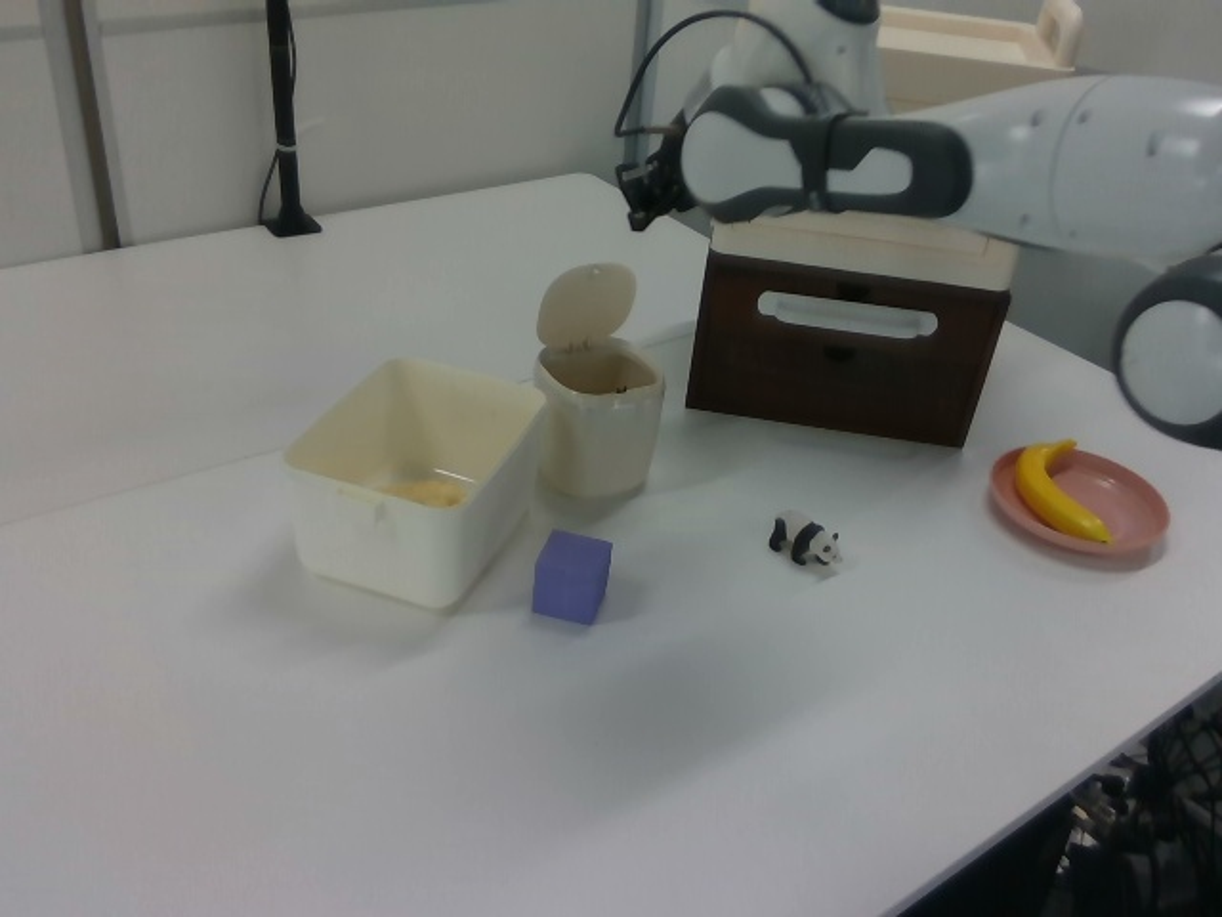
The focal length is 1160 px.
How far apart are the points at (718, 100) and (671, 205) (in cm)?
28.3
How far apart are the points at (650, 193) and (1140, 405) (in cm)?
61.4
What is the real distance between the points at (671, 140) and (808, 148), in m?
0.27
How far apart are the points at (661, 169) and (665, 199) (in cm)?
4.9
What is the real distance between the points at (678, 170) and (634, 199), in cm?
6.8
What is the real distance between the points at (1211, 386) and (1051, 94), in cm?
22.8
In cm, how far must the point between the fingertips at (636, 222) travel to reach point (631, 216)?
1.6
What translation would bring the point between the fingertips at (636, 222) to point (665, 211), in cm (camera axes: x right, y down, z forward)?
2.8, -0.4, -3.8
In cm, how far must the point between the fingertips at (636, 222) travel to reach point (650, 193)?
5.0
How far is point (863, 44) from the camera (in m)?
0.89
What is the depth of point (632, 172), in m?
1.09
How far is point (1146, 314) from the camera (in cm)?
62.5
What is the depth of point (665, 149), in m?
1.07
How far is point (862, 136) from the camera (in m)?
0.78
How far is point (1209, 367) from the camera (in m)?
0.59
